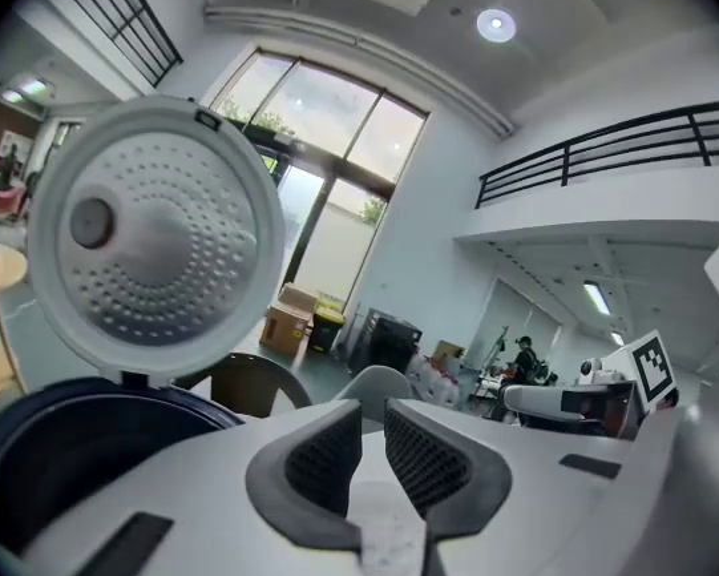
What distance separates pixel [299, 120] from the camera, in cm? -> 305.1 centimetres.
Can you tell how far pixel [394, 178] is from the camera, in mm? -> 3426 millimetres.
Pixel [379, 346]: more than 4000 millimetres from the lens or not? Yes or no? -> No.
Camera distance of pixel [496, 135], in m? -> 3.253 metres.
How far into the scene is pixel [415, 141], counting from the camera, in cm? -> 335.6 centimetres.
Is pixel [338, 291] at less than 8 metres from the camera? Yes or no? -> Yes.
